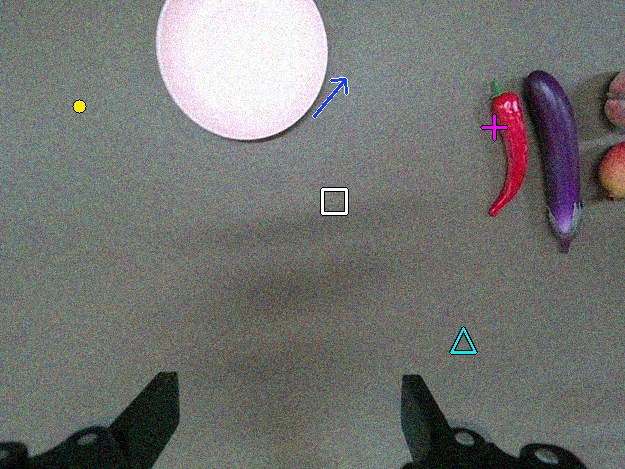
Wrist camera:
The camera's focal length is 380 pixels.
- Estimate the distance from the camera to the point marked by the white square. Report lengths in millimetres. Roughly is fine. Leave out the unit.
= 512
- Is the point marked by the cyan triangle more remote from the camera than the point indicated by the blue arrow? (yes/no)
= Yes.
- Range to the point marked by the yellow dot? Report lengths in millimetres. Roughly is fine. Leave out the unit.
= 469
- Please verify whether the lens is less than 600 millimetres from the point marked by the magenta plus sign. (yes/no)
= Yes.
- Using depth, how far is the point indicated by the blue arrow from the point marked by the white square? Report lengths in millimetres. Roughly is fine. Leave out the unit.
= 155
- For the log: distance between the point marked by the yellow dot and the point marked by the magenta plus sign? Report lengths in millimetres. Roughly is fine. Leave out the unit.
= 533
